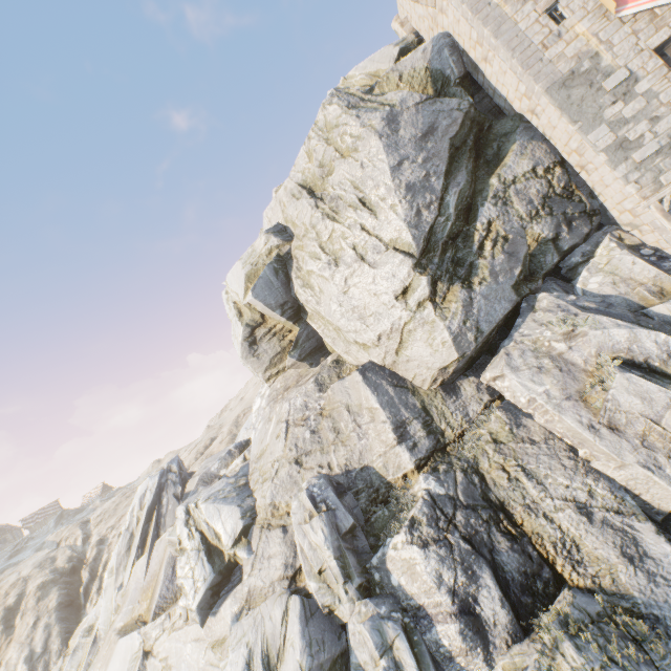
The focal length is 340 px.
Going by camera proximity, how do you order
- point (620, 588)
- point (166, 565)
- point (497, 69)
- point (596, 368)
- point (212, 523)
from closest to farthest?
point (620, 588), point (596, 368), point (497, 69), point (212, 523), point (166, 565)

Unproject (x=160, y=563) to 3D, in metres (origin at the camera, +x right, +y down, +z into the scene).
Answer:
(-9.34, 12.20, 17.95)

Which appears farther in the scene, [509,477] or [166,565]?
[166,565]

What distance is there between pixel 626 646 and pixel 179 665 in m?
15.2

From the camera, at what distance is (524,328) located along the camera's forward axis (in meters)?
12.6

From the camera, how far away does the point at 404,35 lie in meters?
17.7

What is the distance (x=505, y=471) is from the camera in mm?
11250

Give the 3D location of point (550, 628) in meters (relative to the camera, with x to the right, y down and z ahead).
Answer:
(5.11, 6.95, 7.96)

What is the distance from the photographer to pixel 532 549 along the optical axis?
9.70 meters

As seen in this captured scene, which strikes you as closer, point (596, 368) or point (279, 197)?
point (596, 368)

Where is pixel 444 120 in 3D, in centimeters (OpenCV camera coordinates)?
(462, -918, 1429)

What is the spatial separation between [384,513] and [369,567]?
174cm

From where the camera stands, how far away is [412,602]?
9.96m

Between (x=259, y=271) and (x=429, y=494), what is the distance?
1475 centimetres

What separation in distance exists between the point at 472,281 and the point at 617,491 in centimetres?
794

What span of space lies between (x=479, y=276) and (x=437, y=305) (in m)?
1.99

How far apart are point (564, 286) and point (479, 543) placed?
1022cm

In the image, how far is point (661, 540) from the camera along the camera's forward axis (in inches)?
343

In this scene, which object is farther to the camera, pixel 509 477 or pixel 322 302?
pixel 322 302

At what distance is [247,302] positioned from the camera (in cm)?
2033

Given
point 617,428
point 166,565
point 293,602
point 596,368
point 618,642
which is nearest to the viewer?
point 618,642

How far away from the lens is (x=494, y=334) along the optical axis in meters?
13.4

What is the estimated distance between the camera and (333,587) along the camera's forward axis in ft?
35.6
